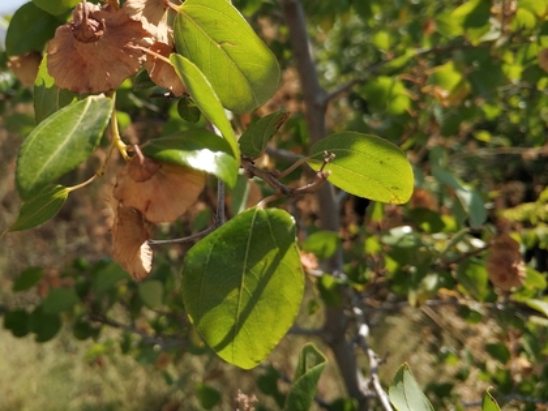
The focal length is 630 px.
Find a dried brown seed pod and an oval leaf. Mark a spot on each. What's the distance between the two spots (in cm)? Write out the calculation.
Dried brown seed pod: at (97, 50), depth ~ 14.5 cm
Oval leaf: at (244, 285), depth ~ 14.3 cm
Gap across the image ~ 6.3 cm
Depth gap = 14.5 - 14.3 = 0.2 cm
Distance = sqrt(gap across the image**2 + depth gap**2) = sqrt(6.3**2 + 0.2**2) = 6.3 cm
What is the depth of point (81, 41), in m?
0.15
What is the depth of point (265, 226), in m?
0.15
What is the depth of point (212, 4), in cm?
15.7
